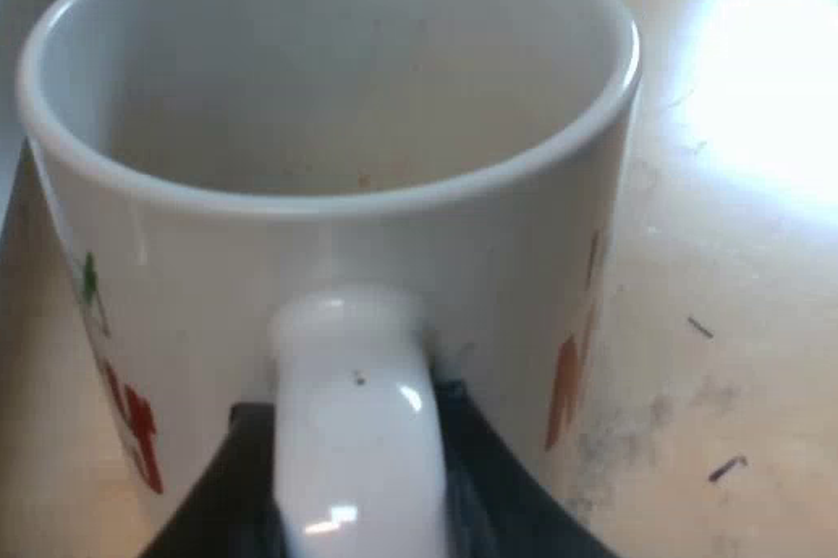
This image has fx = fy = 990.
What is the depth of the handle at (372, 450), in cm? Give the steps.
Physical size ≈ 1.6 cm
Edges: (275, 455), (440, 448)
Apparent size = √((440 − 275)² + (455 − 448)²) = 165 px
Distance = focal length × physical size ÷ apparent size = 990 × 1.6 ÷ 165 = 9.6 cm
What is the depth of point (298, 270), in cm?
11.6
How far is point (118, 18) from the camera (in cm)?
15.7
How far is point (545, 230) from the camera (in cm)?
12.9
